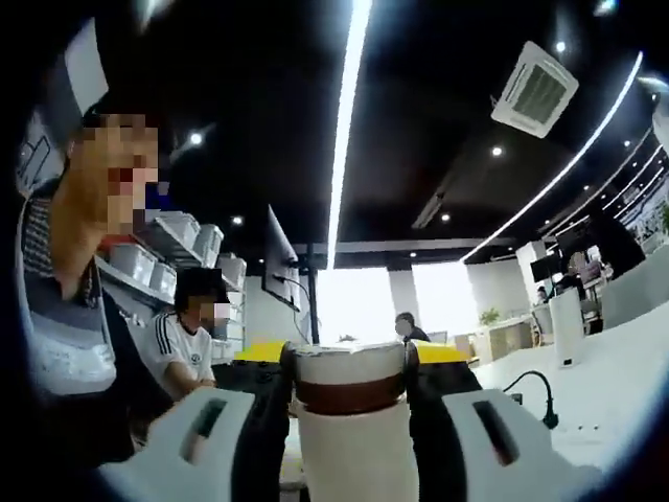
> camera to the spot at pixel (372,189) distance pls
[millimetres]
3038 mm.
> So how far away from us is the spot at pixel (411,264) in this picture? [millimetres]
5050 mm.
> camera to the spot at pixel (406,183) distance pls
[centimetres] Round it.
293 cm.
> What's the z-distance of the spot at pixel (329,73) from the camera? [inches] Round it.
61 in.
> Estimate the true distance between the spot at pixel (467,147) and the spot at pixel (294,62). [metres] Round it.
2.22 m.
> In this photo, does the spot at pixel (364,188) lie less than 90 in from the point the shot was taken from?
No.
